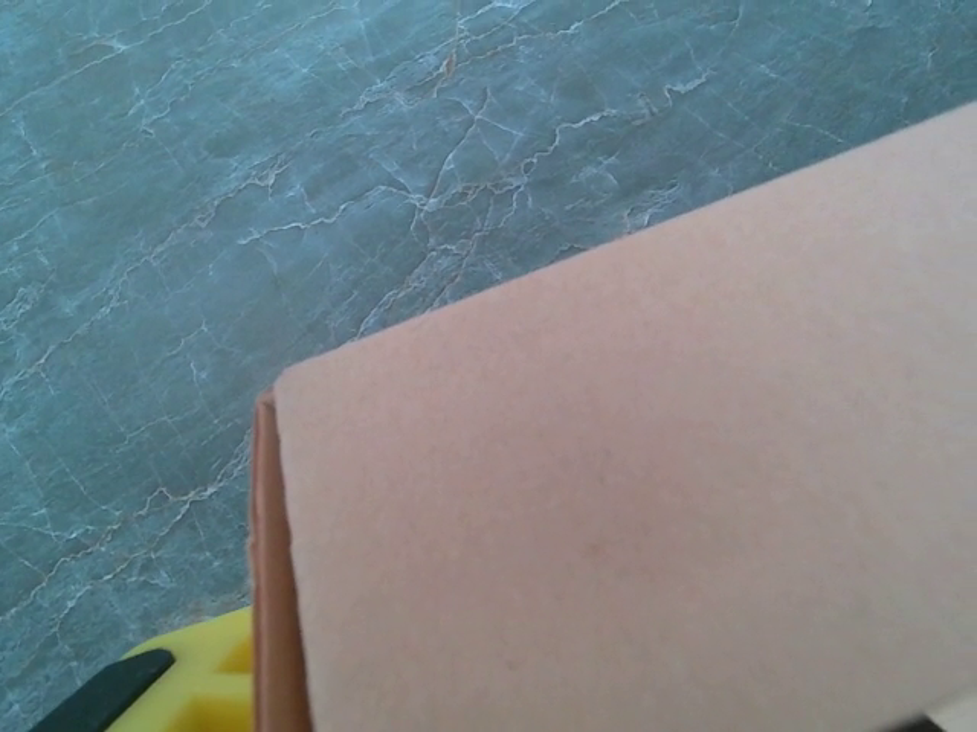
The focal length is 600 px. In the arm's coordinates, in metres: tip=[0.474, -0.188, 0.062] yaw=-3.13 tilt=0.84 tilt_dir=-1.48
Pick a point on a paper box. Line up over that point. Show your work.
Paper box: pixel (649, 487)
Where the gripper would land: (488, 589)
Error right in the image ≈ 0.019 m
Error up in the image ≈ 0.007 m
Image right, in the arm's axes = (cos(yaw), sin(yaw)) = (cos(-3.13), sin(-3.13)) = (-1.000, -0.012)
Image up, in the arm's axes = (-sin(yaw), cos(yaw)) = (0.012, -1.000)
Move = error right × image right + error up × image up = 0.019 × (-1.000, -0.012) + 0.007 × (0.012, -1.000) = (-0.019, -0.007) m
Target = tip + move = (0.474, -0.188) + (-0.019, -0.007) = (0.455, -0.195) m
Distance to move = √((-0.019)² + (-0.007)²) = 0.02025 m
Lined up before moving (within 0.02 m)? 0.02025 ≥ 0.02, so no
